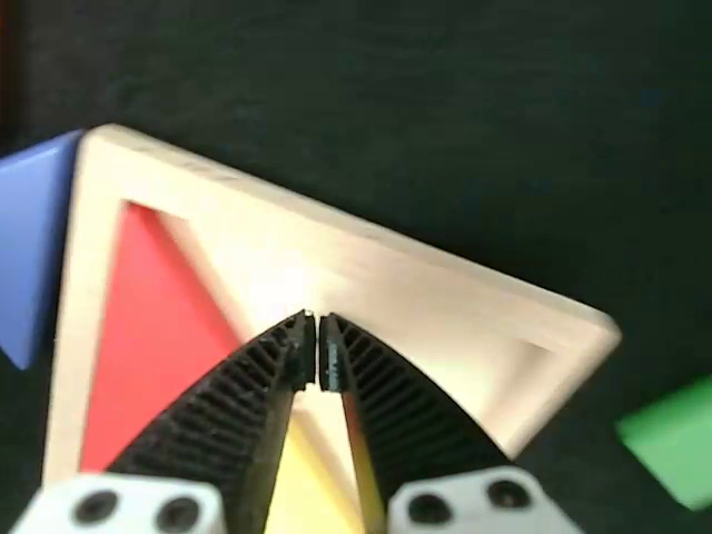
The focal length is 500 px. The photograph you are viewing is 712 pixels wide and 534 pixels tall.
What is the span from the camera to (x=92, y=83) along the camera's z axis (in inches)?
4.42

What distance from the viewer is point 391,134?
115mm

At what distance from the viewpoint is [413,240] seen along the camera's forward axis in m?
0.122

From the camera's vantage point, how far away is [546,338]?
127 mm

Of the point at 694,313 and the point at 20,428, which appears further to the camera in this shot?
the point at 20,428

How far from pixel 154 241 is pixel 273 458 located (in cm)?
5.7

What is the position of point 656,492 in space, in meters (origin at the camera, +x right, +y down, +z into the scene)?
(0.102, 0.077, 0.167)

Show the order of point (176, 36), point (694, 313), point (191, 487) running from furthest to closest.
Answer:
point (694, 313), point (176, 36), point (191, 487)

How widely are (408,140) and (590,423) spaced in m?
0.104

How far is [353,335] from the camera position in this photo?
118 mm

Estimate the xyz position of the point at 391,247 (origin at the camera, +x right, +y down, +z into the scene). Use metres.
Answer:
(0.010, -0.003, 0.118)

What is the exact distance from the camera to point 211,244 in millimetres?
127

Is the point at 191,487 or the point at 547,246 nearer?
the point at 191,487

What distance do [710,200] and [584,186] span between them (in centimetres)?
3.0

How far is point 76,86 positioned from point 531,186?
0.106m

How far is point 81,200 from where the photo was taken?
0.115 metres

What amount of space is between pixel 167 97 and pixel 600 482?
172 millimetres

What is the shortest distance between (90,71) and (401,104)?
0.224 ft

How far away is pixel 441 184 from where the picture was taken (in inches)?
4.70

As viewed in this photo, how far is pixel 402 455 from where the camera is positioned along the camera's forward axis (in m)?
0.084

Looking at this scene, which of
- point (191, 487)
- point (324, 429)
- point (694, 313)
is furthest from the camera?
point (324, 429)

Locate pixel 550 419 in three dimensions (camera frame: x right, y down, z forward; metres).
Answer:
(0.060, 0.049, 0.153)
